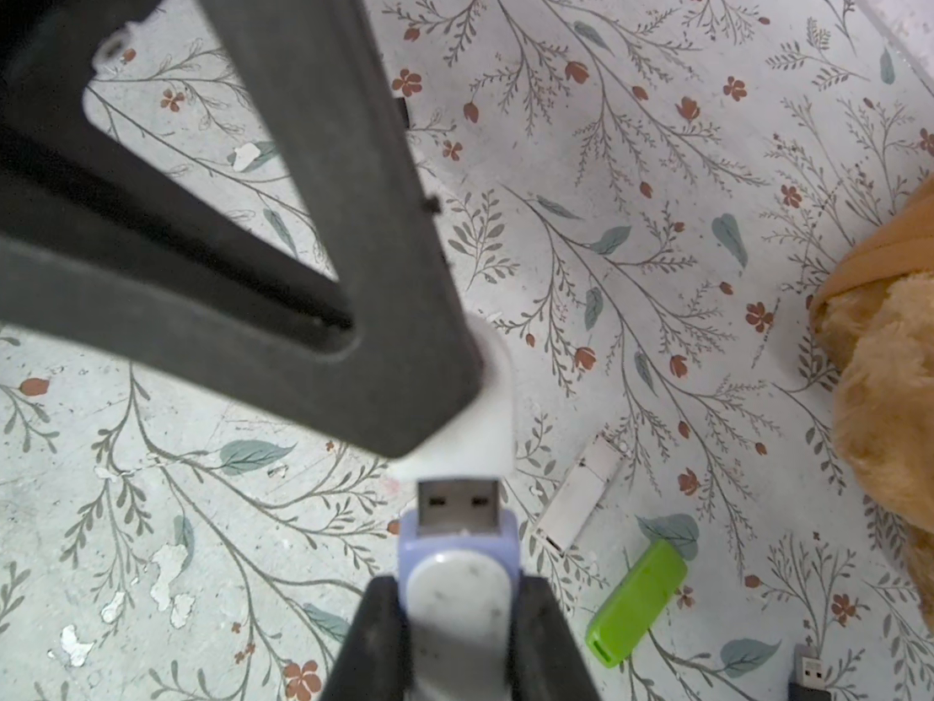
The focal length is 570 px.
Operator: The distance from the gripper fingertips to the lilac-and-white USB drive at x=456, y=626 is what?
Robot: 1.1 centimetres
